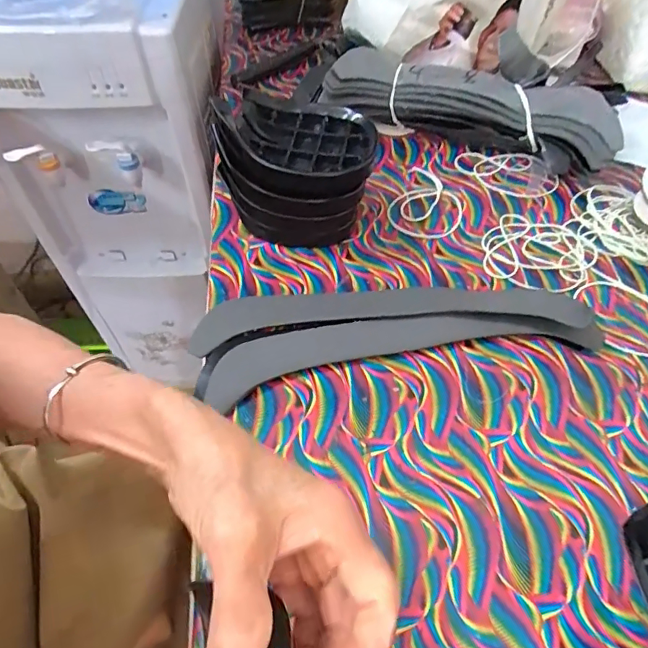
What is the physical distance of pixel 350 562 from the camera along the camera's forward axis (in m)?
0.217

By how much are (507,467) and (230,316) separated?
0.758 feet

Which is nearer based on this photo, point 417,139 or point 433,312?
point 433,312

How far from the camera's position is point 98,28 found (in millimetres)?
520

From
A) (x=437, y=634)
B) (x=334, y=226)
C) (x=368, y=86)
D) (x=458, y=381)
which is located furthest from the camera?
(x=368, y=86)

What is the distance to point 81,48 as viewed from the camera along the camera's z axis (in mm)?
530

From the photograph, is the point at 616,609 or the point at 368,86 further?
the point at 368,86

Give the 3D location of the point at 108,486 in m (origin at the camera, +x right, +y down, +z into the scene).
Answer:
(-0.180, 0.136, 0.407)

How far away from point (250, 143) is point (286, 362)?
0.185m

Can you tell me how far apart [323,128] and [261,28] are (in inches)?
17.49

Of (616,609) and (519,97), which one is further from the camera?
(519,97)

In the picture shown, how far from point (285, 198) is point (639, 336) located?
0.308 m

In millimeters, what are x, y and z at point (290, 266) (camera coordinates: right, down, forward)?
(-29, -51, 433)

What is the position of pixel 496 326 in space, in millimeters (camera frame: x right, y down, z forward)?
(134, 2, 379)

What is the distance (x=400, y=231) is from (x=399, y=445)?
0.215 metres

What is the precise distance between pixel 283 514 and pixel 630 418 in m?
0.270

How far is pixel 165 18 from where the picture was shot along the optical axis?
0.544 m

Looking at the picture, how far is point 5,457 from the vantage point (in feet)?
1.395

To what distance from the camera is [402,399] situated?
0.351m

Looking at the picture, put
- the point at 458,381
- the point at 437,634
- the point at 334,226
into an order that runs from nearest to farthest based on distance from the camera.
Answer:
the point at 437,634
the point at 458,381
the point at 334,226

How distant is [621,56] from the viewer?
0.629m

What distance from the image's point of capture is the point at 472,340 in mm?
380

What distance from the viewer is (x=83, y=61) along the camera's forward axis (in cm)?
54.5
